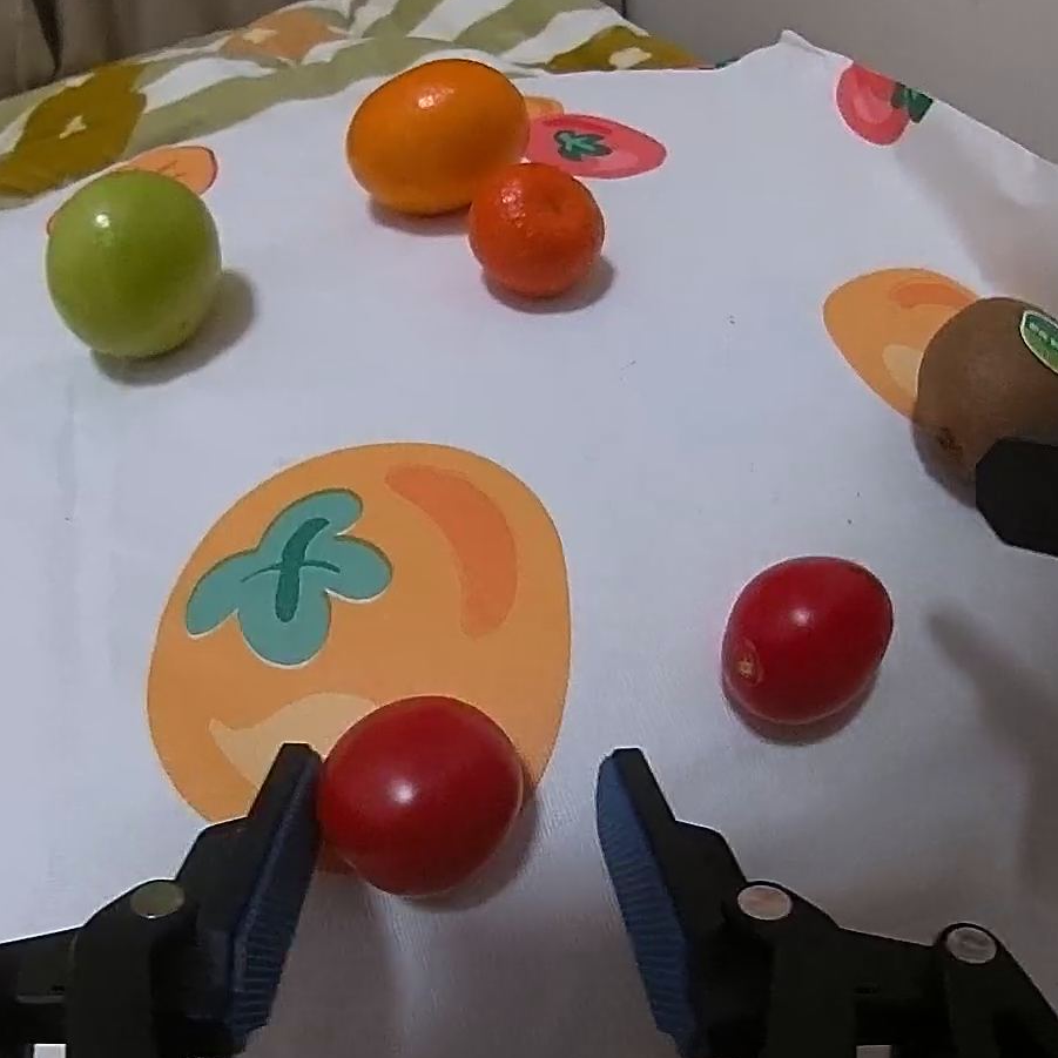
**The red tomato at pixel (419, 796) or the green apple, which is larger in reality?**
The green apple.

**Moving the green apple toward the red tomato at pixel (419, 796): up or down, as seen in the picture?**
Down.

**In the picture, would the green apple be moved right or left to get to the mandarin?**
Right.

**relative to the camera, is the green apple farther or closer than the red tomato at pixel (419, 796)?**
Farther.

